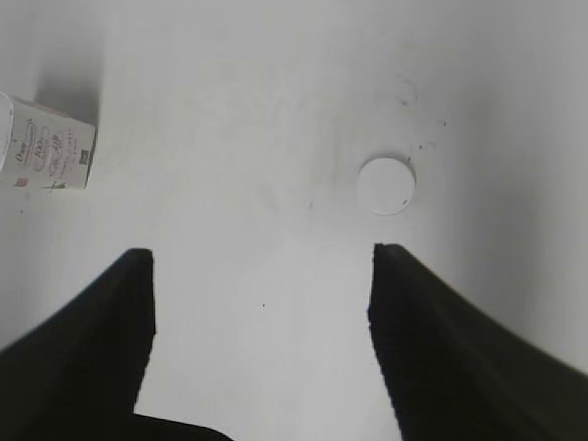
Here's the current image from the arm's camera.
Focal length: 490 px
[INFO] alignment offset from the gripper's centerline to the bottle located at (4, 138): left: 15.4 centimeters, down: 2.9 centimeters
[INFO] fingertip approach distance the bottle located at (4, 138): 19.2 centimeters
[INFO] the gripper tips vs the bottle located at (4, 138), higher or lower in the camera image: lower
